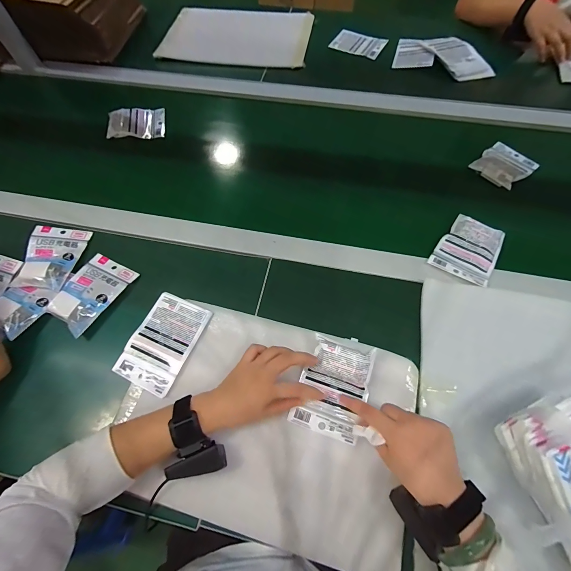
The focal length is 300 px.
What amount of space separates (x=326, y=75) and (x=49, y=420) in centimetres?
99.8

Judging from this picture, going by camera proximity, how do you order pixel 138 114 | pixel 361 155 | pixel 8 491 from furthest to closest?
pixel 361 155 > pixel 138 114 > pixel 8 491

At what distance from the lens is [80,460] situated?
0.347m

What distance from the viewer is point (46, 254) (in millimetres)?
529

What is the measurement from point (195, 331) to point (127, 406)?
0.142 m

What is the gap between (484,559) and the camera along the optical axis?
0.936ft

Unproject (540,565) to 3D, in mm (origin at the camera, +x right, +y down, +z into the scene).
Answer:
(289, 316, 340)

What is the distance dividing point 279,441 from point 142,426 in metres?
0.180

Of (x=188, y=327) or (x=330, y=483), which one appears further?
(x=188, y=327)

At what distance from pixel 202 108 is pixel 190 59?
12.4 cm

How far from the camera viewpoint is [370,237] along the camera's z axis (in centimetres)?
59.8

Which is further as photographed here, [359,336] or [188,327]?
[359,336]

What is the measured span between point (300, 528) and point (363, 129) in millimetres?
832

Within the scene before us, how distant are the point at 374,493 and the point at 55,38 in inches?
47.50

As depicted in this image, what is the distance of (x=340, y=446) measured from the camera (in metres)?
0.402

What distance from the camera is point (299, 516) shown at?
1.265 ft

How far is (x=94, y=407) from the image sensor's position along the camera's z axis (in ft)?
1.988

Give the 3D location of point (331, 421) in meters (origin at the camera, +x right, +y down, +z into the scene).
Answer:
(0.063, 0.189, 0.416)

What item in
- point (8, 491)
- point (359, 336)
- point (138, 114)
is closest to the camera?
point (8, 491)

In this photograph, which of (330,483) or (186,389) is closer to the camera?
(330,483)

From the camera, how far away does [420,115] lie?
0.729m

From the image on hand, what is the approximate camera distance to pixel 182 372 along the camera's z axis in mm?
449

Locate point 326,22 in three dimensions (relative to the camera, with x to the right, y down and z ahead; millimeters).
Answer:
(119, -757, 867)
